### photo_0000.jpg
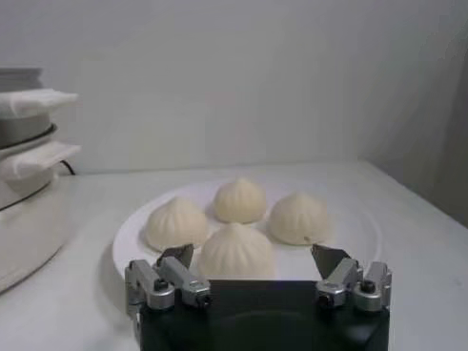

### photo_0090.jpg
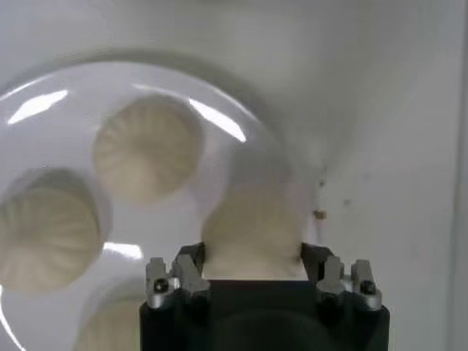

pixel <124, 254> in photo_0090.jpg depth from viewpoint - 280 mm.
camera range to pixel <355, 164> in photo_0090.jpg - 323 mm.
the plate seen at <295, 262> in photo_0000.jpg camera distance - 355 mm.
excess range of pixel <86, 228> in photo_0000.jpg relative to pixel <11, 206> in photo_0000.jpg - 136 mm.
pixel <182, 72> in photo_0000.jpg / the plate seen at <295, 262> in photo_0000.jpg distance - 449 mm.
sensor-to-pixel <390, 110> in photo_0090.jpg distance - 331 mm.
